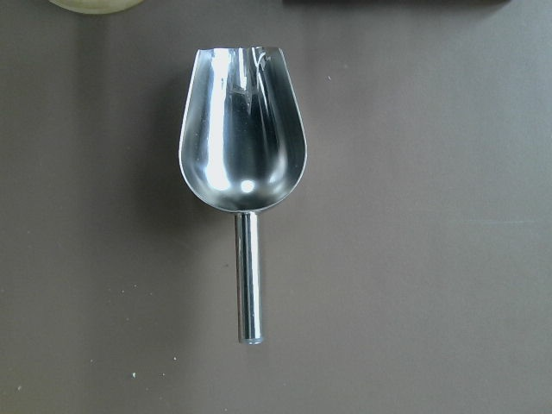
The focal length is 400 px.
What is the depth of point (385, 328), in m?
0.341
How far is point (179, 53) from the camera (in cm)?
34.3
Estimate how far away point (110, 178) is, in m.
0.340
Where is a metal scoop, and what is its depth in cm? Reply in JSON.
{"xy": [242, 138], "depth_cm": 32.0}
